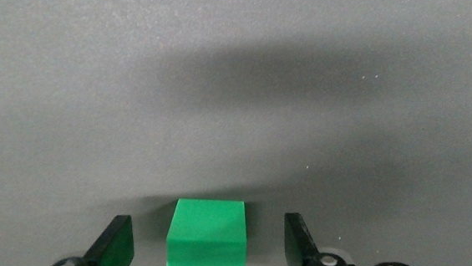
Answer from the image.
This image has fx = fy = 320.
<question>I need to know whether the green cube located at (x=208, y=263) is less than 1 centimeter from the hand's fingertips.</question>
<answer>no</answer>
